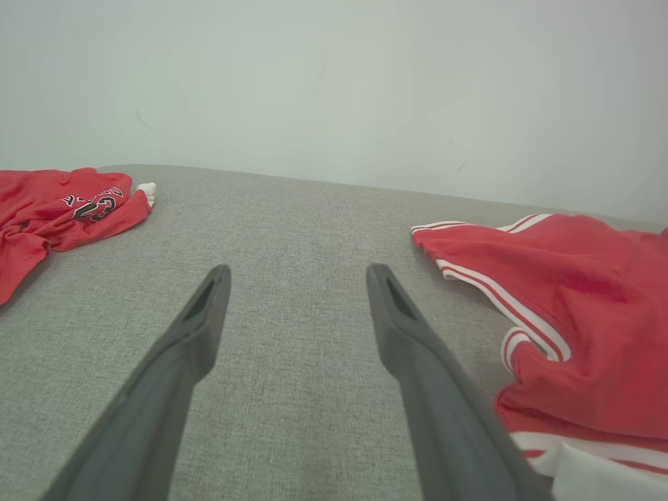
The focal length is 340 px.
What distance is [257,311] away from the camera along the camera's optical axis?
232mm

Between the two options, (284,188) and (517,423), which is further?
(284,188)

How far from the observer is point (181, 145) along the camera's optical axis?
60.1cm

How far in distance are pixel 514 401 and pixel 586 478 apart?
4.4 centimetres

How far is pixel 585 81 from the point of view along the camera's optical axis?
576 mm

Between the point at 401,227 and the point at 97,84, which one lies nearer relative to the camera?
the point at 401,227

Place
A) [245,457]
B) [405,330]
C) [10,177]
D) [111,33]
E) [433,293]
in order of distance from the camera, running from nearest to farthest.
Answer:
[405,330] < [245,457] < [433,293] < [10,177] < [111,33]

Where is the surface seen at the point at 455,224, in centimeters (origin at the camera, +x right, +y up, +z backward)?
(11.7, 2.5, -34.0)

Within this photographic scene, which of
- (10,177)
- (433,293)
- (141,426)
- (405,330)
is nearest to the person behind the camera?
(141,426)

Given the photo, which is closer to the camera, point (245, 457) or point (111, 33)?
point (245, 457)

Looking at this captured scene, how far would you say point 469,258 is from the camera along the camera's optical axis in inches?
10.94

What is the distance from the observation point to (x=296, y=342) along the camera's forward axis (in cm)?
21.6

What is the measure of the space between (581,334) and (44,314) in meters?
0.349

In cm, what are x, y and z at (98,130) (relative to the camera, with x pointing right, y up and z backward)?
(-43.9, 22.7, -57.9)

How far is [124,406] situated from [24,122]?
2.610 feet

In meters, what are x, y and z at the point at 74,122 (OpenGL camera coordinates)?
(-0.483, 0.241, -0.570)

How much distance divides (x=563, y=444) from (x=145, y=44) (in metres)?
0.699

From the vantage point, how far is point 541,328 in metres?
0.245

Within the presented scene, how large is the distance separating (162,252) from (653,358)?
13.63 inches

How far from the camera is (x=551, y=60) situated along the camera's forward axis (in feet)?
1.835

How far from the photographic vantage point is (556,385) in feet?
0.571

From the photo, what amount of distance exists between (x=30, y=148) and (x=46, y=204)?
19.86 inches

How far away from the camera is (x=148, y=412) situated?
5.9 cm
